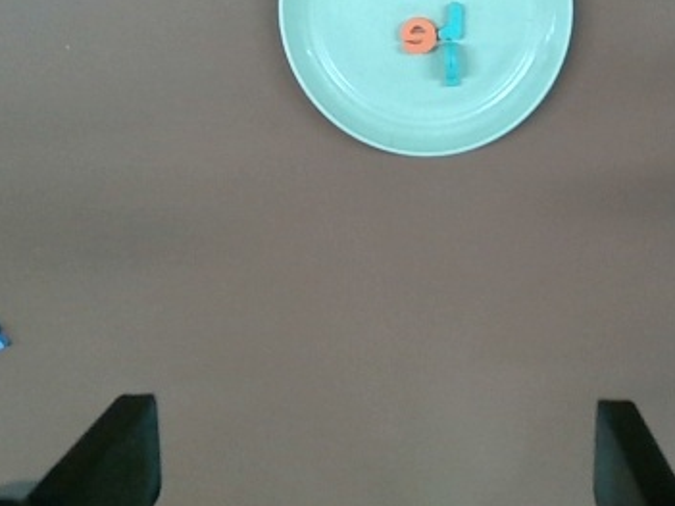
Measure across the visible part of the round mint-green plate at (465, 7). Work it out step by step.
Actual span ≈ 19.6 cm
Opposite edges: (279, 7), (572, 7)
Span in the image = 572 − 279 = 293 px
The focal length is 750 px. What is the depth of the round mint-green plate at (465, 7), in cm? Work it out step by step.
Distance = focal length × actual span / span in the image = 750 × 19.6 / 293 = 50.2 cm
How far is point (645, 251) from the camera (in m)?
0.573
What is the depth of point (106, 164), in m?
0.571
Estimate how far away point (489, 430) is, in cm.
62.9
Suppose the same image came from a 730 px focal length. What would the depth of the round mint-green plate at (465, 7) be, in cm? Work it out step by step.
Distance = focal length × actual span / span in the image = 730 × 19.6 / 293 = 48.8 cm
